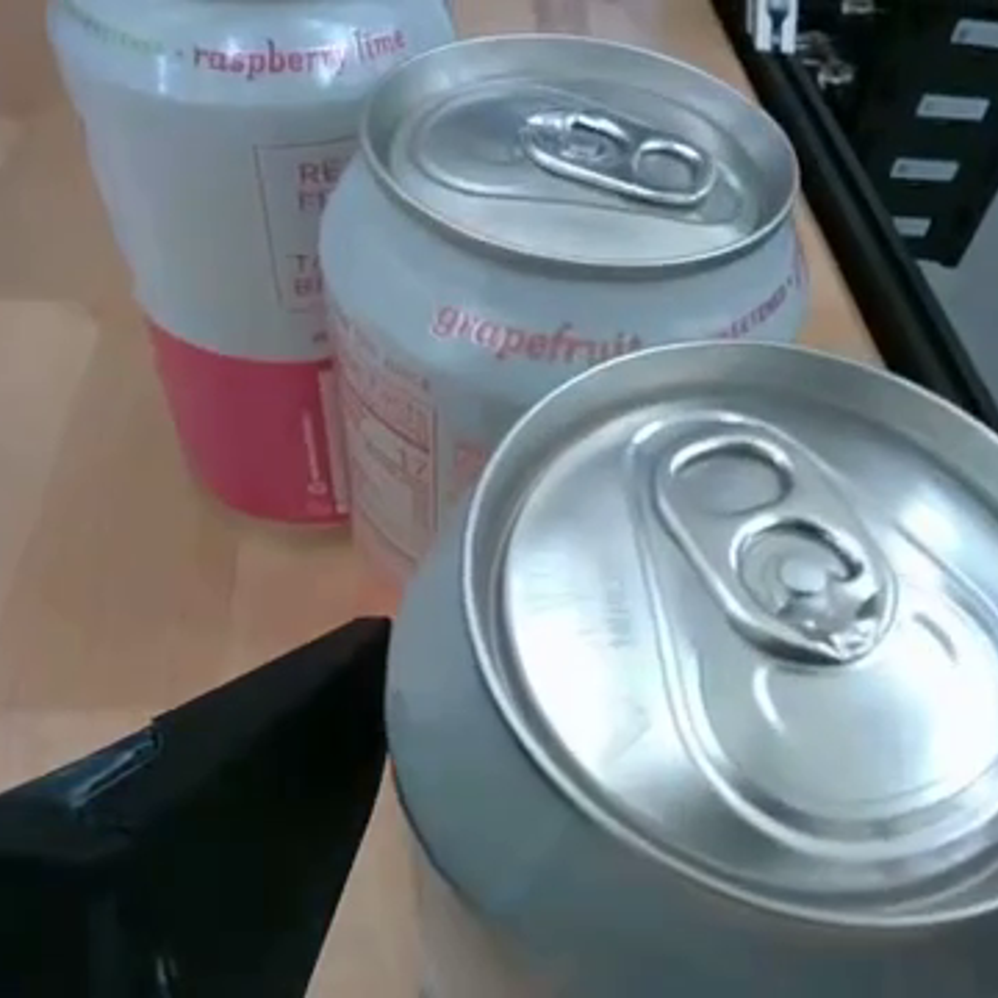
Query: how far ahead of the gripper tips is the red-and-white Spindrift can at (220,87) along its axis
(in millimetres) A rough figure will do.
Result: 46 millimetres.
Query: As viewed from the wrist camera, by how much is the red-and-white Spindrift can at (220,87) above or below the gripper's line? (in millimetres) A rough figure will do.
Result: Up: 69 millimetres.
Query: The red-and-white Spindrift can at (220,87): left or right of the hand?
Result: Left.
